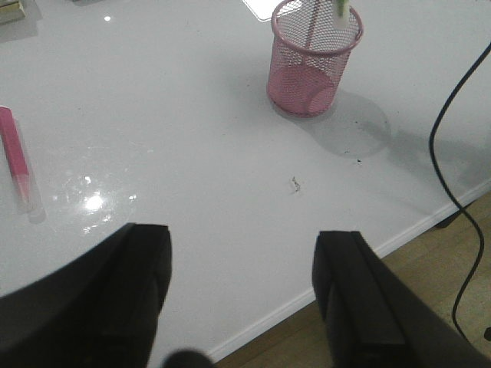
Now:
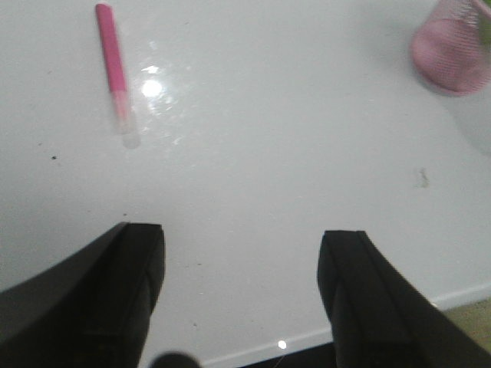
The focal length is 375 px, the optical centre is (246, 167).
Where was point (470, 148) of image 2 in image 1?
[329, 154]
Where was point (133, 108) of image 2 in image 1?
[35, 186]
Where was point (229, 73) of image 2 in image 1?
[120, 140]
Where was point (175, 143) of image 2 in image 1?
[78, 207]
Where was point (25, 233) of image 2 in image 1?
out of view
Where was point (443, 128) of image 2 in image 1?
[305, 144]
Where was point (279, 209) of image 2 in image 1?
[181, 240]
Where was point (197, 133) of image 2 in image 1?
[98, 194]
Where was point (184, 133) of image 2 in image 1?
[85, 197]
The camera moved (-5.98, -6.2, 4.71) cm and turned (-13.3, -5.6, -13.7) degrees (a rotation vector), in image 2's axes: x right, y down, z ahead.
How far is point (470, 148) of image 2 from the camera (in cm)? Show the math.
Same point in image 1: (329, 154)
Lens distortion: small
Corrected for the turn = (329, 154) rotated by (13.3, 5.6, 13.7) degrees = (383, 90)
Shift in x = 383 - 470 = -87 px
Pixels from centre = 383 - 246 = 137 px
Depth = (focal length × move right - pixels from centre × move ahead) / shift = (375 × (-5.98) - 137 × 4.71) / (-87) = (-2242.5 - 645.27) / (-87) = -2887.77 / (-87) = 33.2 cm
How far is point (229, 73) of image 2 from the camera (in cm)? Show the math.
Same point in image 1: (120, 140)
Lens distortion: small
Corrected for the turn = (120, 140) rotated by (13.3, 5.6, 13.7) degrees = (175, 26)
Shift in x = 175 - 229 = -54 px
Pixels from centre = 175 - 246 = -71 px
Depth = (focal length × move right - pixels from centre × move ahead) / shift = (375 × (-5.98) - (-71) × 4.71) / (-54) = (-2242.5 - (-334.41)) / (-54) = -1908.09 / (-54) = 35.3 cm
